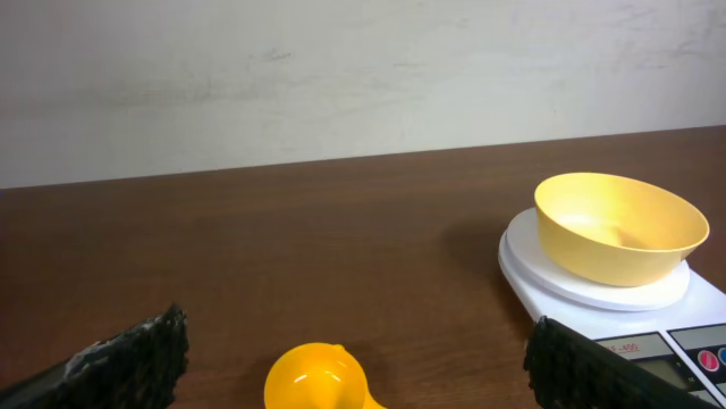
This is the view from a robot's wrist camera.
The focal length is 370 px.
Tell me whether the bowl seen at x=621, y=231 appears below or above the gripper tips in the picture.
Above
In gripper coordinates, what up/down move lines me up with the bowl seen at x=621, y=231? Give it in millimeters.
98 millimeters down
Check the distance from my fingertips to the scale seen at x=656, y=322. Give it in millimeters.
About 286 millimeters
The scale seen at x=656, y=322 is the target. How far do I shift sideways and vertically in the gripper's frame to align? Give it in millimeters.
218 millimeters to the right, 125 millimeters down
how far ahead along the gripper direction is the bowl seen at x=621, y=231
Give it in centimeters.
About 22.2 centimeters
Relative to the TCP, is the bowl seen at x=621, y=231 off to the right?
Yes
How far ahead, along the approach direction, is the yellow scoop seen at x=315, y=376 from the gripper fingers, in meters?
About 0.103 meters
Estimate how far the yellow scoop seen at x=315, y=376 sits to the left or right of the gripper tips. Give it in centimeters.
3.2 centimeters to the left
